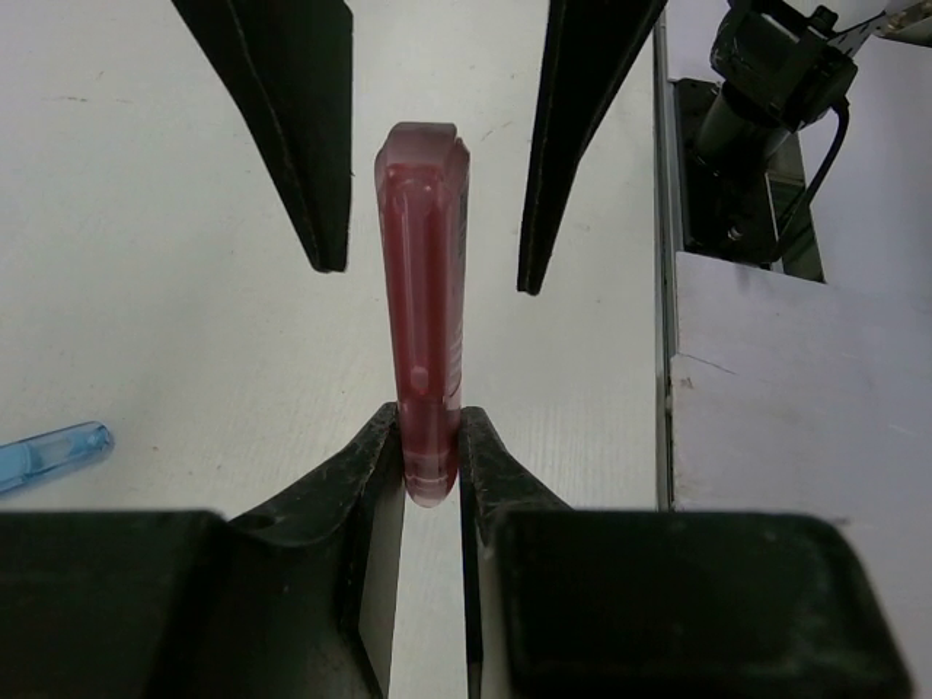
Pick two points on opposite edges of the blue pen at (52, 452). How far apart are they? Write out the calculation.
Real size ≈ 2.4 cm
Opposite edges: (46, 432), (59, 474)
Size in the image = √((59 − 46)² + (474 − 432)²) = 44 px
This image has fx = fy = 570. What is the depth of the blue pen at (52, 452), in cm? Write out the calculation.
Distance = focal length × real size ÷ size in the image = 570 × 2.4 ÷ 44 = 31.1 cm
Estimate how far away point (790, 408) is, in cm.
37.5
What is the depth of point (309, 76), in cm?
10.7
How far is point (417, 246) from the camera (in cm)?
8.7
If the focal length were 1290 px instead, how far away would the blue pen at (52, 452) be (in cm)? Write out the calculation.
Distance = focal length × real size ÷ size in the image = 1290 × 2.4 ÷ 44 = 70.4 cm
